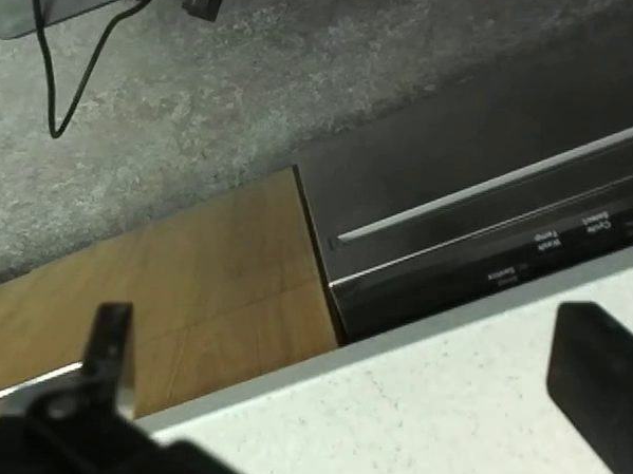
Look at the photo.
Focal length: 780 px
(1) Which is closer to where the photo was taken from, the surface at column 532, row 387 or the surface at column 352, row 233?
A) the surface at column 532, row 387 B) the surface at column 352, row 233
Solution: A
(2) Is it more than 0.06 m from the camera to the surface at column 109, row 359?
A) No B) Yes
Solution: B
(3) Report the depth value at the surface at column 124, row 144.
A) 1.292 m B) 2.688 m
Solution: A
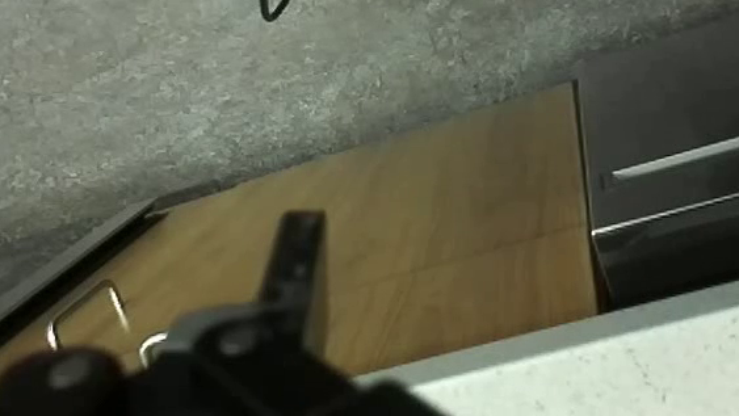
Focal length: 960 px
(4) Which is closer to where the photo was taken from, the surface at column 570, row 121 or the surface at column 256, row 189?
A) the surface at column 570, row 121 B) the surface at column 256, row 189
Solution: A
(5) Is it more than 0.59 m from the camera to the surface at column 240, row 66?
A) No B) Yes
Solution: B
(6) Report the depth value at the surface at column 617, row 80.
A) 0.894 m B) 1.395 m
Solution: A
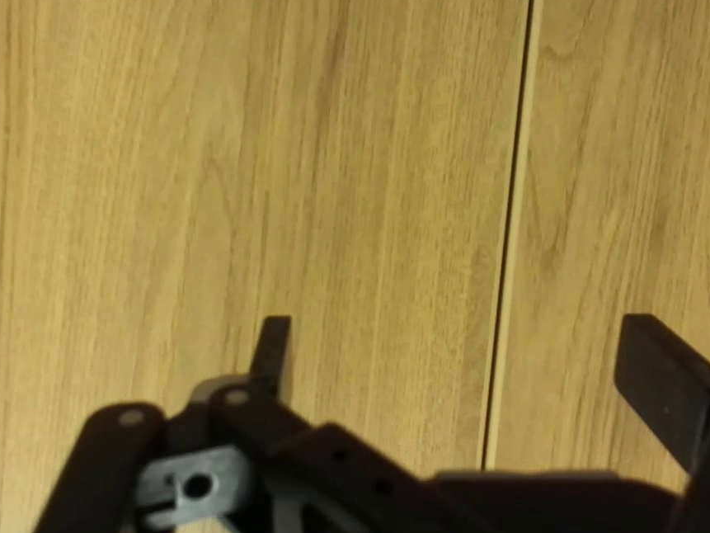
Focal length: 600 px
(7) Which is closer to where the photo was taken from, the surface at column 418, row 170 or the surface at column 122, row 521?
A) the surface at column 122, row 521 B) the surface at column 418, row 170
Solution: A
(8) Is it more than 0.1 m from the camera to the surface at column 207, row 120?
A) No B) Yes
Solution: B
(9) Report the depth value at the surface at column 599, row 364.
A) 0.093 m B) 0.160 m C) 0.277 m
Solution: C
